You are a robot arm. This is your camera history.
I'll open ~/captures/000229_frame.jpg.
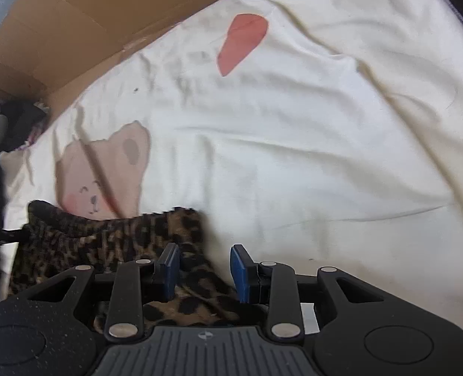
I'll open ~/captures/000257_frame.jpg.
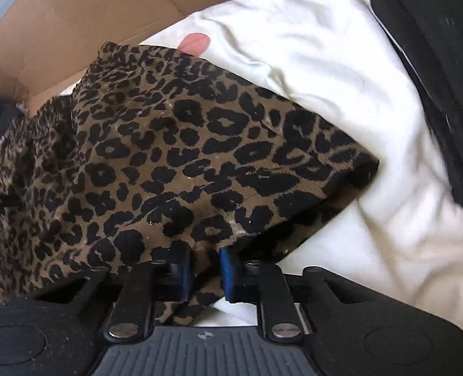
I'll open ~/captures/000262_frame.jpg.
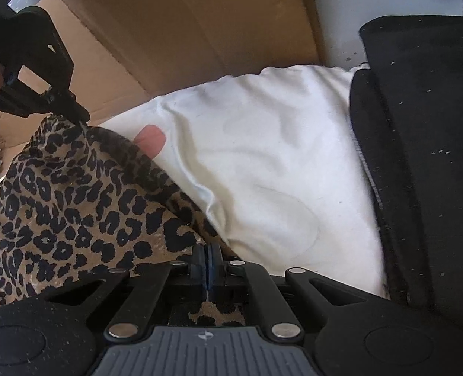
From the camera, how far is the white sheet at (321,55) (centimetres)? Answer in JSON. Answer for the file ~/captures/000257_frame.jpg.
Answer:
{"answer_cm": 19.2}
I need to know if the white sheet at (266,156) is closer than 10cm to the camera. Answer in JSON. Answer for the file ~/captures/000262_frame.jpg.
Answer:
{"answer": false}
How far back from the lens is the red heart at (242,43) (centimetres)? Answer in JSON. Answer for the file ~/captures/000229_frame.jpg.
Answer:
{"answer_cm": 24.1}
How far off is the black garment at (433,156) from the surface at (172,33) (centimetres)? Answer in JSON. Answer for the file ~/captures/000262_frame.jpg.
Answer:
{"answer_cm": 28.3}
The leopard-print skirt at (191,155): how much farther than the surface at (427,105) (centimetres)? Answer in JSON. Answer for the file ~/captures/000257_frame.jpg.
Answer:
{"answer_cm": 6.9}
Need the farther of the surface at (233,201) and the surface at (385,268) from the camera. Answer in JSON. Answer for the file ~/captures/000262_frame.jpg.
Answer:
{"answer": "surface at (233,201)"}
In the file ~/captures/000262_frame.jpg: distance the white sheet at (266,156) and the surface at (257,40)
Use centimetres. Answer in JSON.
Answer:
{"answer_cm": 14.9}
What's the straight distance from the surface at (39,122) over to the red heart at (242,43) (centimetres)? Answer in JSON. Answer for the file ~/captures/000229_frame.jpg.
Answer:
{"answer_cm": 52.8}
